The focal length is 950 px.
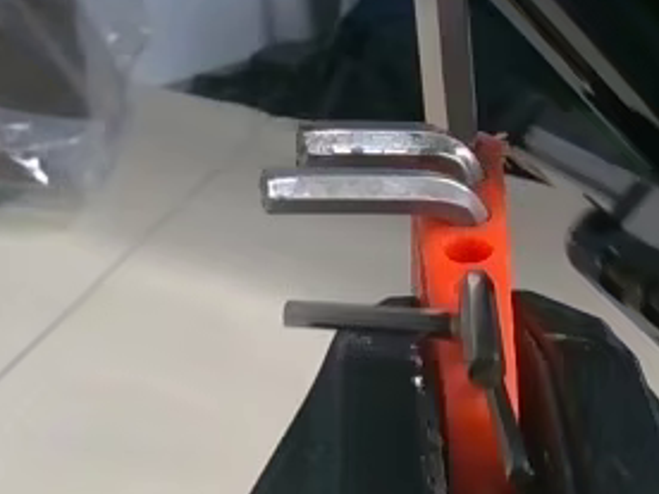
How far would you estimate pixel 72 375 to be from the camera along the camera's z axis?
0.371 meters

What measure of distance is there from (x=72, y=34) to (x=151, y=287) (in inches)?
8.09

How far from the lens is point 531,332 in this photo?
0.081 metres

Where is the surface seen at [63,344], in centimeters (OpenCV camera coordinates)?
(-10.8, 4.0, 38.9)

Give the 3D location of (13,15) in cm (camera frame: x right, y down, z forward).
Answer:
(-17.9, -13.2, 54.3)

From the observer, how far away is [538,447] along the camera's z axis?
0.072 m

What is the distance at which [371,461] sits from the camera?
6.7cm

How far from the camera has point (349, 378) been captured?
0.248 ft

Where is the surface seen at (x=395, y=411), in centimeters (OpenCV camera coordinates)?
(0.5, 1.3, 7.2)

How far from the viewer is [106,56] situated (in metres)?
0.573

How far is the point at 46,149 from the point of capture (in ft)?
1.601

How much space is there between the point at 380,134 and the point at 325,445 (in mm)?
30

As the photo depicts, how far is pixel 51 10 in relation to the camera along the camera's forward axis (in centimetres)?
57.0

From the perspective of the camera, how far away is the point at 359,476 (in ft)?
0.216
